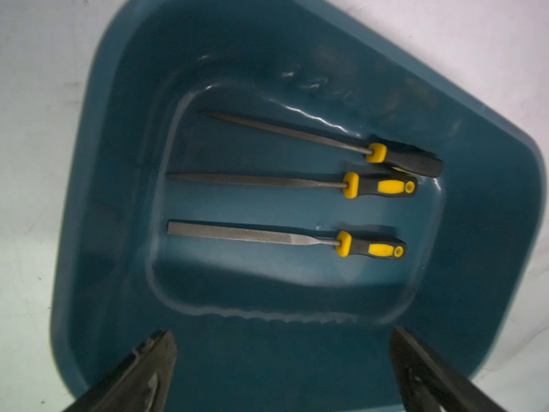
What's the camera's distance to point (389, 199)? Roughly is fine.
Roughly 18 centimetres from the viewpoint.
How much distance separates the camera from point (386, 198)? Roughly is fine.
Somewhere near 18 centimetres.
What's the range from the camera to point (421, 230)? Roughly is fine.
It's about 20 centimetres away.
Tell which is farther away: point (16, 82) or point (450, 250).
Point (450, 250) is more distant.
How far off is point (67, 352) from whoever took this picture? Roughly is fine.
Approximately 8 centimetres.
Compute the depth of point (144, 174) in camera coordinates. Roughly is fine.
It's 12 centimetres away.
